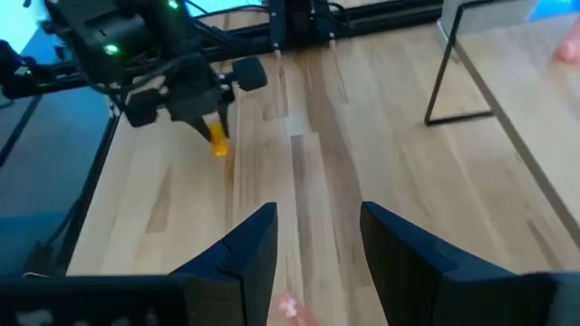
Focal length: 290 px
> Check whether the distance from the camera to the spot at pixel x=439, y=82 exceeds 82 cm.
Nope
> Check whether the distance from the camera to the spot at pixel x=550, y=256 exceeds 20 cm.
Yep
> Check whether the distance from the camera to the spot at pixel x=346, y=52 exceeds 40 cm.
Yep
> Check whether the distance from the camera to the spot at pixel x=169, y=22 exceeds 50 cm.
Nope
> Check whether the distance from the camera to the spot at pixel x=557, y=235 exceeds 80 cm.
Nope
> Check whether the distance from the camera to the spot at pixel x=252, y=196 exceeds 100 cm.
Nope
